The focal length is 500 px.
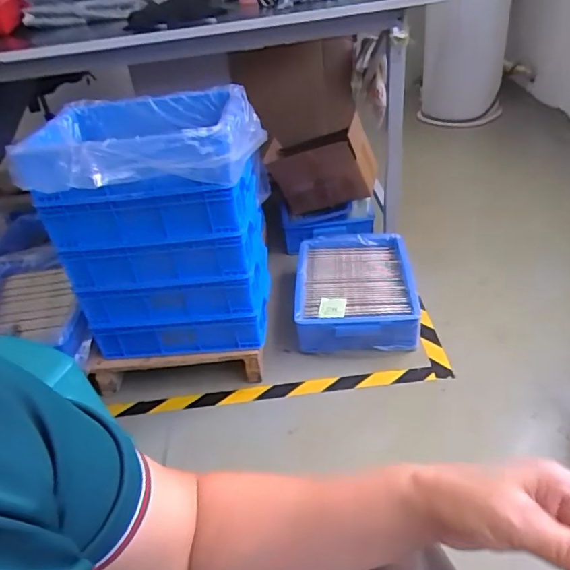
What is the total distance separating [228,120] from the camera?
3.042 feet

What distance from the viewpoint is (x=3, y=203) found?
209.4 centimetres

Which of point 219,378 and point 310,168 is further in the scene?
point 310,168

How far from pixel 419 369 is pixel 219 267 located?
560 millimetres

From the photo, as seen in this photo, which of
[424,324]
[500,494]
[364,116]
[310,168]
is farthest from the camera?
[364,116]

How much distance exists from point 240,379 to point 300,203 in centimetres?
78.1

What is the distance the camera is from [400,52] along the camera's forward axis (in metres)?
1.427

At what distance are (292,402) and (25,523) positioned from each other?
0.996 metres

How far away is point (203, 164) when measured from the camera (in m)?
0.911

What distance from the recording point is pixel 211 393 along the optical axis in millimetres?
1255

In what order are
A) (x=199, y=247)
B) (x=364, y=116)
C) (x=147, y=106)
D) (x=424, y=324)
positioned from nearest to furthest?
(x=199, y=247) → (x=147, y=106) → (x=424, y=324) → (x=364, y=116)

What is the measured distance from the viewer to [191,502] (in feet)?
1.237

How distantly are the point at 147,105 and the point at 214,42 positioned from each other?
0.842 feet

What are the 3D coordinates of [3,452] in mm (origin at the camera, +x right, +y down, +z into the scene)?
(-132, 79, 234)

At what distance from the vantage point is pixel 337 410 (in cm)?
117.4

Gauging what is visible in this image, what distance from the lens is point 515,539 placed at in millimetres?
298

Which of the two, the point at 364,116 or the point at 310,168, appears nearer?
the point at 310,168

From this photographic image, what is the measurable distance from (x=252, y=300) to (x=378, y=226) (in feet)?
2.680

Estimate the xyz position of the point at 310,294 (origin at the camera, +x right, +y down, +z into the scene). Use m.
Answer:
(0.074, 0.028, 1.414)

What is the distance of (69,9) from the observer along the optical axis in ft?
5.539

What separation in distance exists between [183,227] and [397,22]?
0.841 meters

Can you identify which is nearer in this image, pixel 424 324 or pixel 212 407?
pixel 212 407

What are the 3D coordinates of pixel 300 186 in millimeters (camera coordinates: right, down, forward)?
(55, -343, 1733)
